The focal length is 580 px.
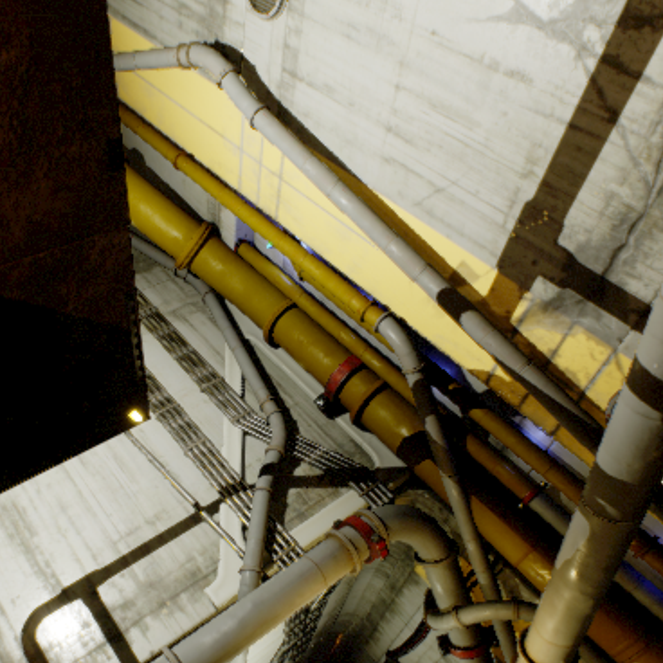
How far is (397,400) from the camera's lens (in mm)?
8642

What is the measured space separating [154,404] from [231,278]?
2.61 m

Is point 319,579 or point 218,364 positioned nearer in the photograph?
point 319,579

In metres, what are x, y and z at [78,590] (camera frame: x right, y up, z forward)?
(-3.19, -3.25, 6.52)

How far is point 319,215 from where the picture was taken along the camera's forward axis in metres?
8.33

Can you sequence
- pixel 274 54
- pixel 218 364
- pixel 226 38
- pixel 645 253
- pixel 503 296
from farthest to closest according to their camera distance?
pixel 218 364
pixel 226 38
pixel 274 54
pixel 503 296
pixel 645 253

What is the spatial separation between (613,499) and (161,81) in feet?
30.1

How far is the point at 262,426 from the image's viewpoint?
885 centimetres

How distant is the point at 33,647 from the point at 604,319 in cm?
709

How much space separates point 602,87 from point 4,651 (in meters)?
8.15

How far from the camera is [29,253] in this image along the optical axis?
337 centimetres

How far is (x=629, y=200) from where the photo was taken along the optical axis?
17.7ft

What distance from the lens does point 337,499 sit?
26.6ft

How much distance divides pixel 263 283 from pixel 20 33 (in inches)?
289

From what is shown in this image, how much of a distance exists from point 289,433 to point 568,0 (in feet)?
19.6

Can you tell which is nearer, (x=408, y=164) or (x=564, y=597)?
(x=564, y=597)

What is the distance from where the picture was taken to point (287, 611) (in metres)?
6.40

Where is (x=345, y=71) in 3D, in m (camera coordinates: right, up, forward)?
(0.09, 2.86, 7.17)

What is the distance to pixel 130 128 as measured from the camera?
1065 cm

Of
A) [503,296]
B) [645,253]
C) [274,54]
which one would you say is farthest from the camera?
[274,54]

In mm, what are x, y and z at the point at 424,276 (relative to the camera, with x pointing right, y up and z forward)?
(963, 536, 6634)

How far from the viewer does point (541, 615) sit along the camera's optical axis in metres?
6.05

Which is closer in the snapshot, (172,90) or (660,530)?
(660,530)
